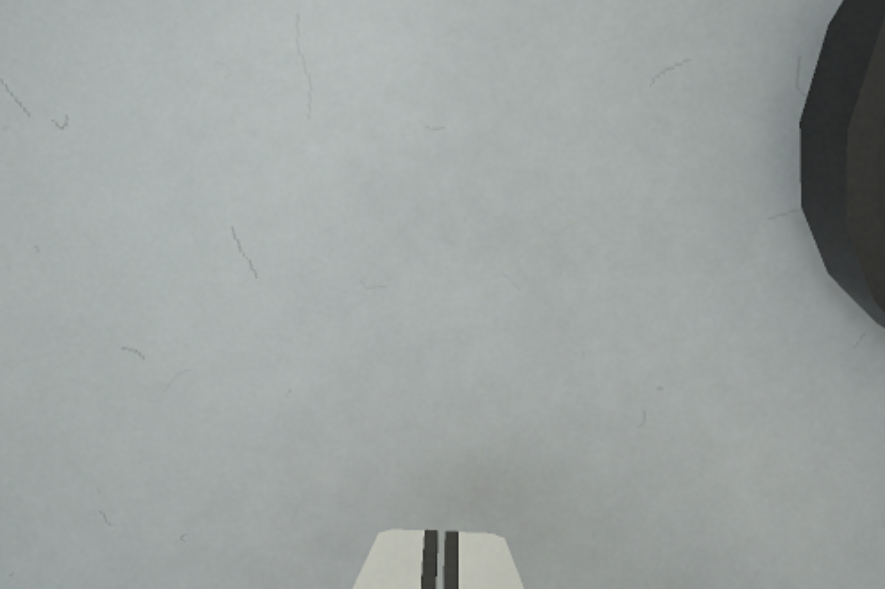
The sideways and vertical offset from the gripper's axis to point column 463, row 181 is 0.3 cm right and 5.0 cm up.
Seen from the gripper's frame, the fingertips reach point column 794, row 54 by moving 5.4 cm right, 7.0 cm up and 3.3 cm forward.
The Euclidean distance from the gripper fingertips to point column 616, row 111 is 7.5 cm.
